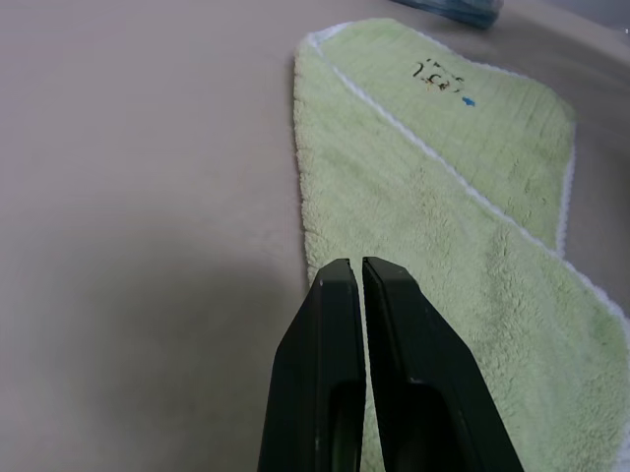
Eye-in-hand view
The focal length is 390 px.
- more distant of the spot at pixel x=403, y=271 / the spot at pixel x=253, y=284: the spot at pixel x=253, y=284
- camera distance the spot at pixel x=496, y=73 minus the spot at pixel x=449, y=206: 12.7cm
- more distant of the spot at pixel x=193, y=184 / the spot at pixel x=493, y=353: the spot at pixel x=193, y=184
- the spot at pixel x=298, y=235 observed depth: 17.6cm
